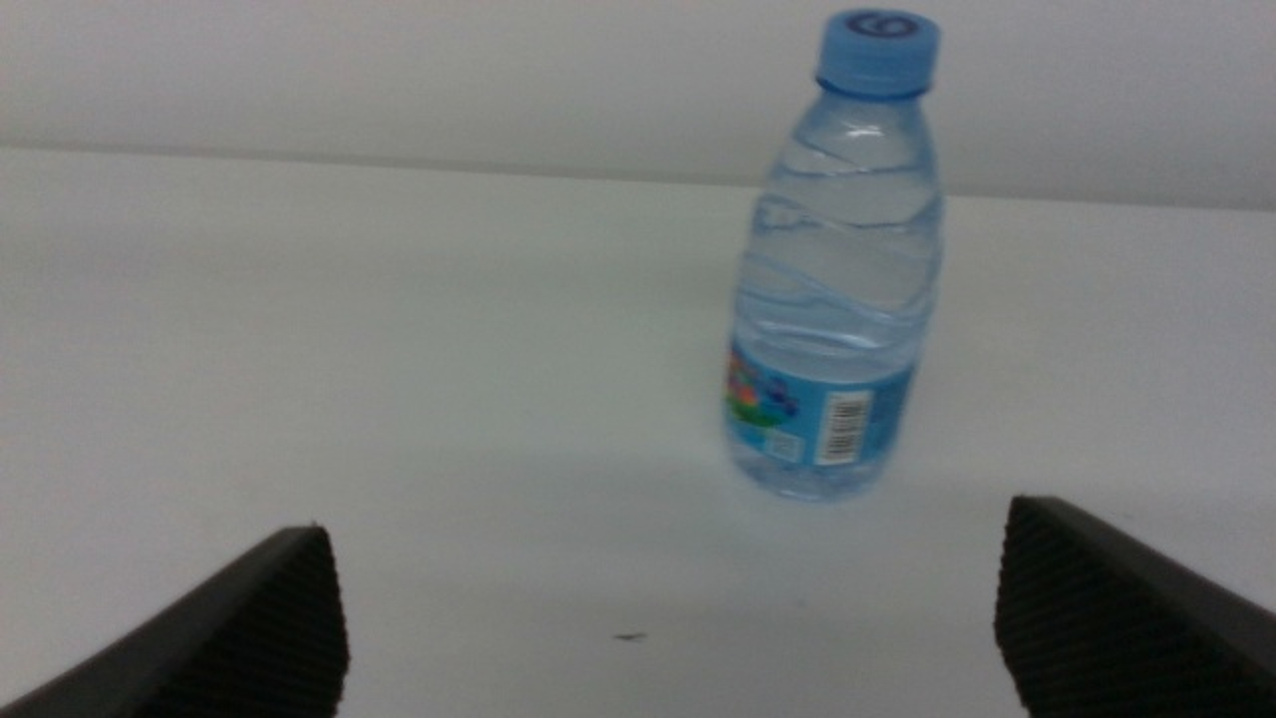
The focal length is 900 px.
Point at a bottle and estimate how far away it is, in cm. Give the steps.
Position in the image: (786, 379)
Edge pixels: (751, 235), (938, 273)
Size in pixels = √((938 − 751)² + (273 − 235)²) = 191 px
True size ≈ 6.1 cm
Depth = focal length × true size ÷ size in pixels = 900 × 6.1 ÷ 191 = 28.7 cm
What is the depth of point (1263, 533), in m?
0.347
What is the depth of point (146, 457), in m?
0.347
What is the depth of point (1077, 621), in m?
0.099
